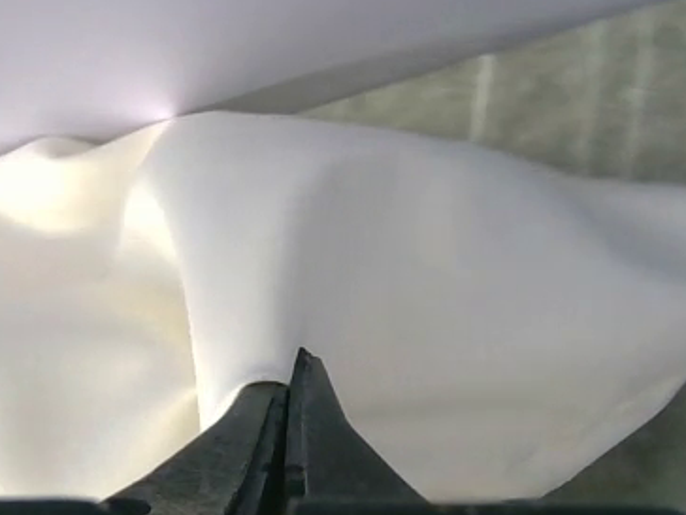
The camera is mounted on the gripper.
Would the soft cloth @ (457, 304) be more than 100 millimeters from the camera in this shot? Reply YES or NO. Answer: YES
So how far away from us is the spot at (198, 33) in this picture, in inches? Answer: 10.9 inches
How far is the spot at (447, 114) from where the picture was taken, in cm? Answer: 32.3 centimeters
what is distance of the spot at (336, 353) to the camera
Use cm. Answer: 18.8 centimeters
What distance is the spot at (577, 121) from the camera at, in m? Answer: 0.300 meters
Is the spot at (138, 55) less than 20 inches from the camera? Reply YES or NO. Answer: YES
